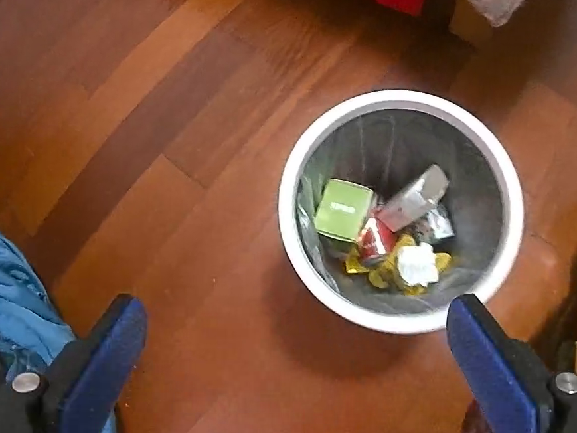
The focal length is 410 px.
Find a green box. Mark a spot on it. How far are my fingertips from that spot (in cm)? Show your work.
Where the fingertips would meet: at (295, 289), depth ≈ 13.1 cm
Green box: at (343, 208), depth ≈ 46.9 cm
Ahead = object depth - fingertip depth = 46.9 - 13.1 = 33.8 cm
Right of the fingertips ≈ 5.5 cm
Down from the fingertips ≈ -0.6 cm
Straight-line distance = √(ahead² + right² + down²) = √(33.8² + 5.5² + (-0.6)²) = 34.2 cm
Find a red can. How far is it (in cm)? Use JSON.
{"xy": [374, 241], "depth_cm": 53.3}
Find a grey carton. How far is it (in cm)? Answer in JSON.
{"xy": [415, 198], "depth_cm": 47.7}
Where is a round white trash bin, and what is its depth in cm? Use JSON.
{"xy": [506, 237], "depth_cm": 35.0}
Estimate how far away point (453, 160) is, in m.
0.44
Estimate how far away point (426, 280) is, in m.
0.47
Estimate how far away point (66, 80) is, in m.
0.78
